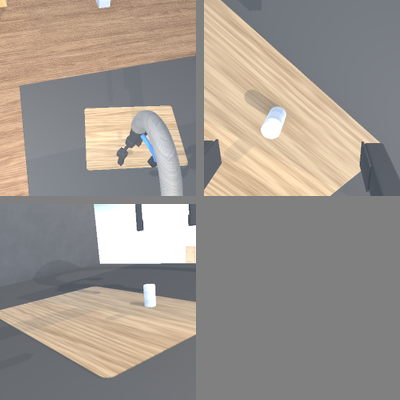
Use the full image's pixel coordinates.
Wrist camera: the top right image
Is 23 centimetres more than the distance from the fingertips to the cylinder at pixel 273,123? Yes
